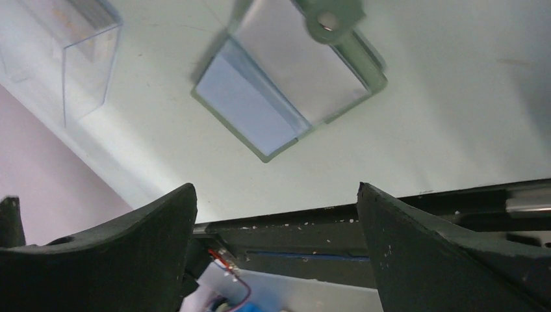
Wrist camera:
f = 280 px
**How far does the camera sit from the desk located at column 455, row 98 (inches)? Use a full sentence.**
The camera sees the desk located at column 455, row 98 at a depth of 6.5 inches.

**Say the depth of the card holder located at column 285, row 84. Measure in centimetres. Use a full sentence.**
The card holder located at column 285, row 84 is at a depth of 22.3 centimetres.

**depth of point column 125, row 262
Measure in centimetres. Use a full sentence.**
The distance between the lens and point column 125, row 262 is 7.8 centimetres.

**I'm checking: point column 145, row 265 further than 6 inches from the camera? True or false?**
false

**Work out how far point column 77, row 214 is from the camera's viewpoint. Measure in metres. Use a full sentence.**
The range from the camera to point column 77, row 214 is 0.721 metres.

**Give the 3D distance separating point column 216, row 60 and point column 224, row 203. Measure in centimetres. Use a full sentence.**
Point column 216, row 60 and point column 224, row 203 are 24.0 centimetres apart.

